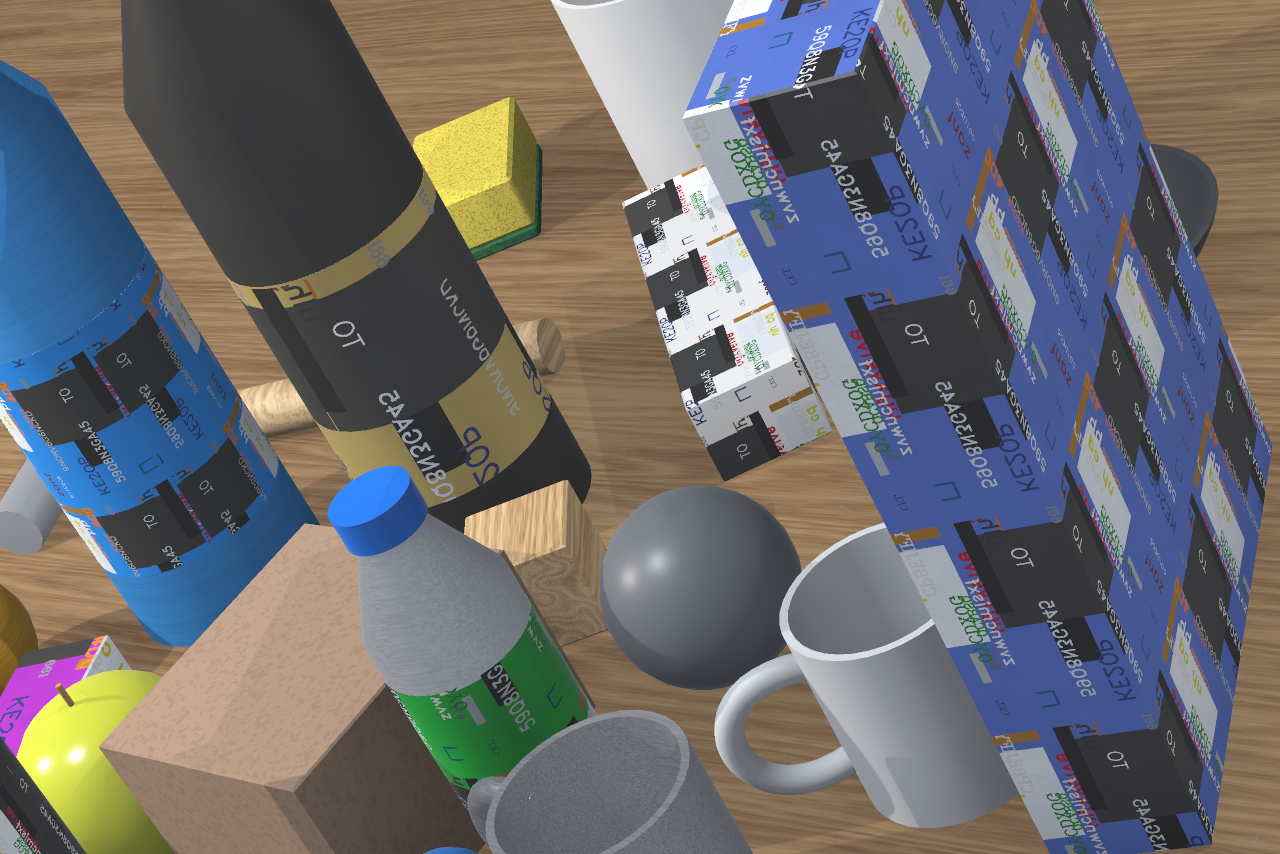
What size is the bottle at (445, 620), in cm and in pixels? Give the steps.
Real size ≈ 10.9 cm
Edge pixels: (356, 478), (528, 753)
Apparent size = √((528 − 356)² + (753 − 478)²) = 324 px
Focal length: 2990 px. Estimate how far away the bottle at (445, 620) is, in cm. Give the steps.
Depth = focal length × real size / apparent size = 2990 × 10.9 / 324 = 100.6 cm
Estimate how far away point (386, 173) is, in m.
1.13
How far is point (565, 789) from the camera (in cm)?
97.7
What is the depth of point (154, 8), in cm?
109.2
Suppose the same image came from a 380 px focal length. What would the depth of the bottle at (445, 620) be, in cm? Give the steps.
Depth = focal length × real size / apparent size = 380 × 10.9 / 324 = 12.8 cm
